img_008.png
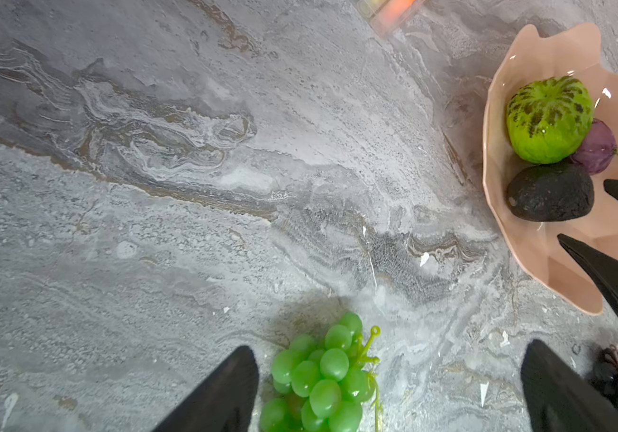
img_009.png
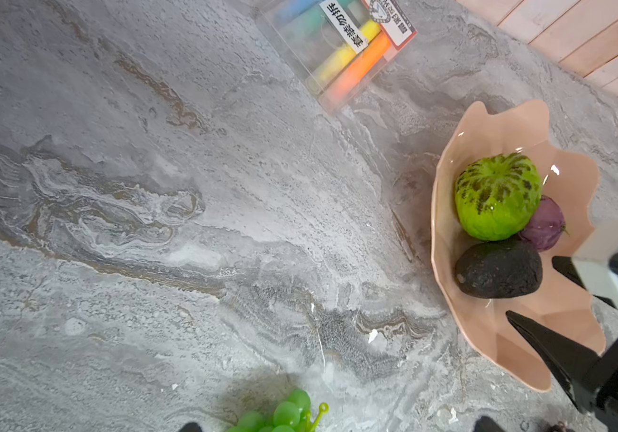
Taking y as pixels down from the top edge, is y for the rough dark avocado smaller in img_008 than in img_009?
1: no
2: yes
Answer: 2
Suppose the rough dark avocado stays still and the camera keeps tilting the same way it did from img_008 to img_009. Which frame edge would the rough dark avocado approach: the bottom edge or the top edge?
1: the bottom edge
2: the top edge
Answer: 1
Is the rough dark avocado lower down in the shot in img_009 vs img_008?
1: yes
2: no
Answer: 1
